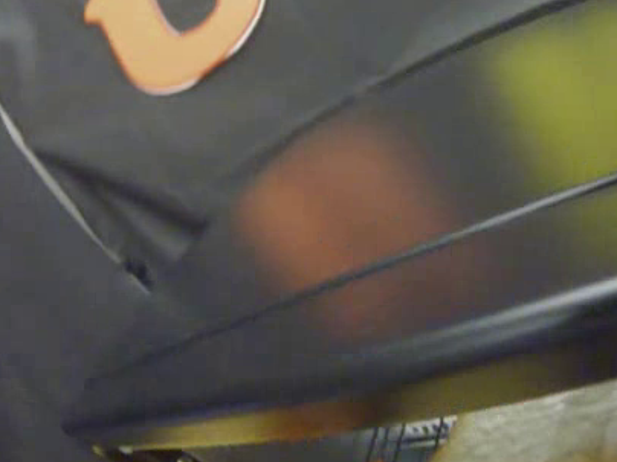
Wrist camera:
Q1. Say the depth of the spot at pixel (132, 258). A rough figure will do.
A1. It's about 862mm away.

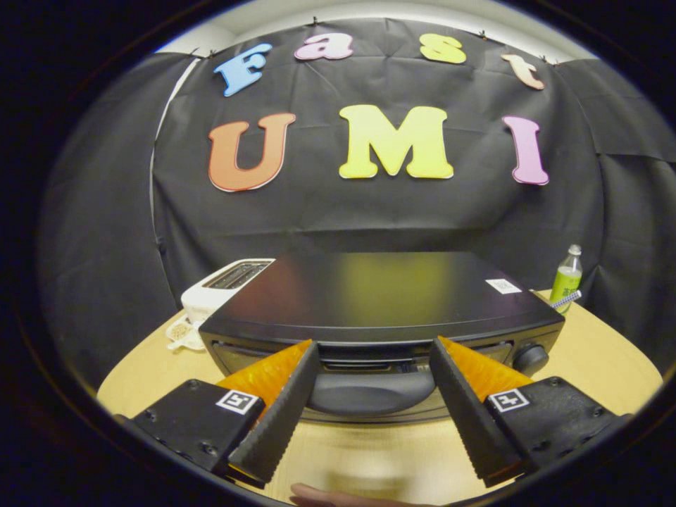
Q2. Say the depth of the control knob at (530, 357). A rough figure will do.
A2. It's about 111mm away.

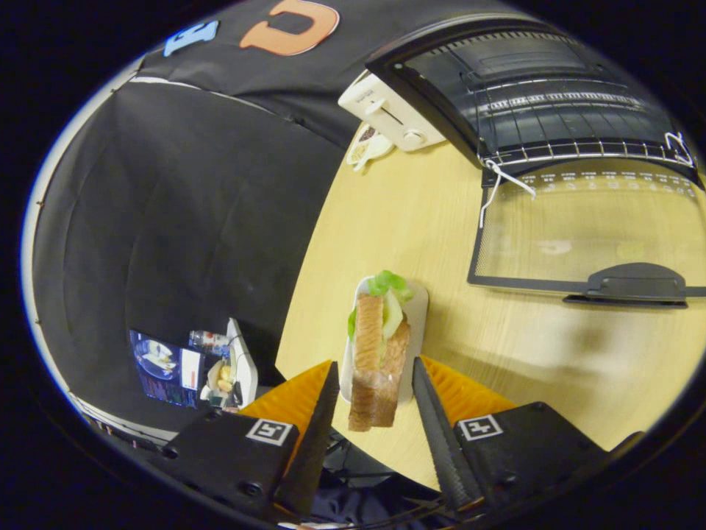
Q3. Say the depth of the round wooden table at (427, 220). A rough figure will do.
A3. It's about 261mm away.

